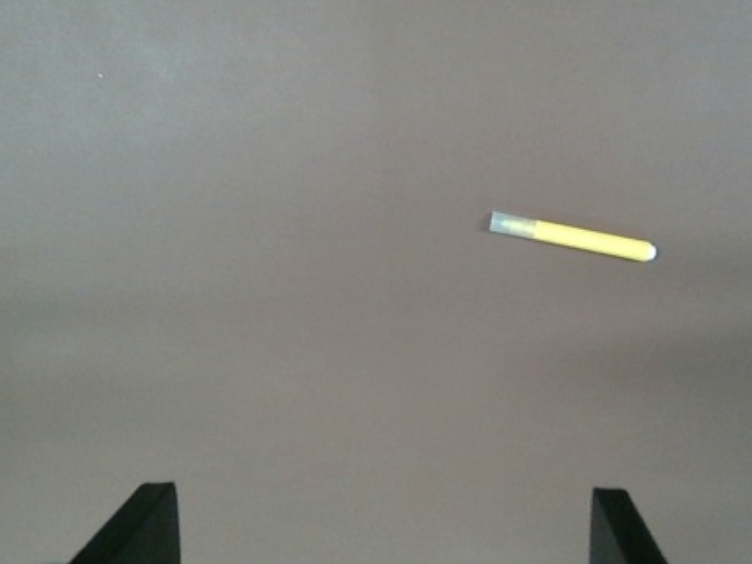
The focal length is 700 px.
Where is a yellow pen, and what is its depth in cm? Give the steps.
Position in the image: (572, 235)
Endpoints: (486, 220), (656, 254)
Size in pixels = sqrt((656 - 486)**2 + (254 - 220)**2) = 173 px
Physical size ~ 13.7 cm
Depth = focal length * physical size / size in pixels = 700 * 13.7 / 173 = 55.4 cm
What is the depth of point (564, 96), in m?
0.54
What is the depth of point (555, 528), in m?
0.59
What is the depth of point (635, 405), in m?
0.57
